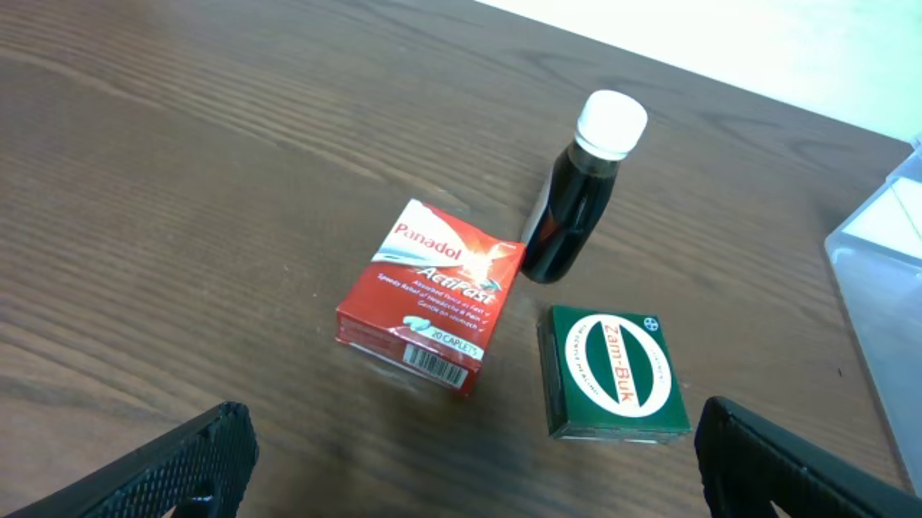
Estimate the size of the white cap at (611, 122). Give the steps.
Actual span ≈ 3.4 cm
Edge pixels: (595, 155), (625, 95)
Apparent span = sqrt((625 - 595)^2 + (155 - 95)^2) = 67 px
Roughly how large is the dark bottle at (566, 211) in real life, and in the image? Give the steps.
Actual span ≈ 11.4 cm
Edge pixels: (533, 280), (624, 95)
Apparent span = sqrt((624 - 533)^2 + (280 - 95)^2) = 206 px
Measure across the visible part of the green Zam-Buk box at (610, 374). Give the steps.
Actual span ≈ 6.6 cm
Edge pixels: (543, 374), (674, 374)
Apparent span = 674 - 543 = 131 px
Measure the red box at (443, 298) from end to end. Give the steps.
Actual span ≈ 6.8 cm
Edge pixels: (368, 267), (496, 320)
Apparent span = sqrt((496 - 368)^2 + (320 - 267)^2) = 139 px
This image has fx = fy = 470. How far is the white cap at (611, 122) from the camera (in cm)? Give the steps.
Distance from the camera = focal length * actual span / apparent span = 470 * 3.4 / 67 = 23.9 cm
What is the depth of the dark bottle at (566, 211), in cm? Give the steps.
Distance from the camera = focal length * actual span / apparent span = 470 * 11.4 / 206 = 26.0 cm
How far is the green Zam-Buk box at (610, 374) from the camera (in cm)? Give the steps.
Distance from the camera = focal length * actual span / apparent span = 470 * 6.6 / 131 = 23.7 cm
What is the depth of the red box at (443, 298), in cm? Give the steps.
Distance from the camera = focal length * actual span / apparent span = 470 * 6.8 / 139 = 23.0 cm
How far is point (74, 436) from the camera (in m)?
0.186
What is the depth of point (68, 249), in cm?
23.6
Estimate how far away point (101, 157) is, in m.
0.279
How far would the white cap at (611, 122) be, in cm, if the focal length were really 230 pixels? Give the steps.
Distance from the camera = focal length * actual span / apparent span = 230 * 3.4 / 67 = 11.7 cm
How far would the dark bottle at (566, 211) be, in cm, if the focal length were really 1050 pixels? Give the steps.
Distance from the camera = focal length * actual span / apparent span = 1050 * 11.4 / 206 = 58.1 cm
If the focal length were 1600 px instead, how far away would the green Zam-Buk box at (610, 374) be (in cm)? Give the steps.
Distance from the camera = focal length * actual span / apparent span = 1600 * 6.6 / 131 = 80.6 cm
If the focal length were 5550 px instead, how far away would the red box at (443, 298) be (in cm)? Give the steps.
Distance from the camera = focal length * actual span / apparent span = 5550 * 6.8 / 139 = 271.5 cm
